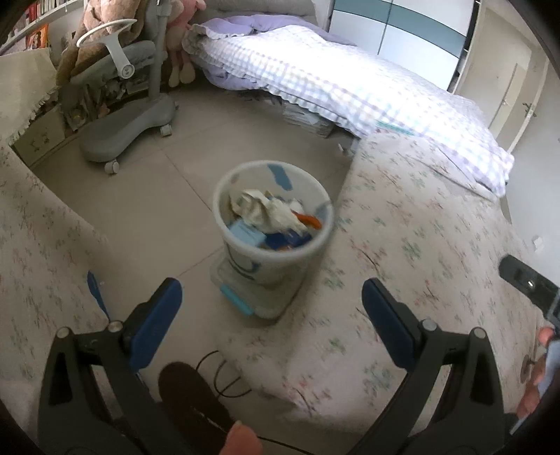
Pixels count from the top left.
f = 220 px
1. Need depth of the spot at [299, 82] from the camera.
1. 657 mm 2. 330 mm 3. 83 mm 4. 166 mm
1
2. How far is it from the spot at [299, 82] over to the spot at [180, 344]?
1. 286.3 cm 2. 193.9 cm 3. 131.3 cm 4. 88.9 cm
4
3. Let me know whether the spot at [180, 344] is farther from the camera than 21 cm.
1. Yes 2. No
1
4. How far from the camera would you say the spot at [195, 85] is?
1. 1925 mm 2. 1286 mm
2
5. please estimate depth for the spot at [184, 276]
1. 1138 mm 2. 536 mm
2
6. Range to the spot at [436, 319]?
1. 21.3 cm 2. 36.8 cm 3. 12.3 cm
1
